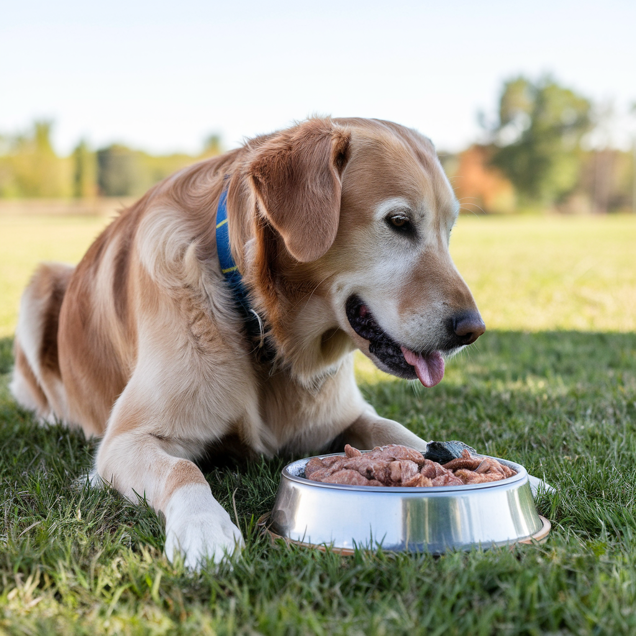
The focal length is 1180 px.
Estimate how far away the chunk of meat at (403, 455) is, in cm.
108.6
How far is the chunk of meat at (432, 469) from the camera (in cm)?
105.2
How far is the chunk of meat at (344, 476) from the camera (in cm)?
103.9
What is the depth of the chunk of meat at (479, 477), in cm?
104.8
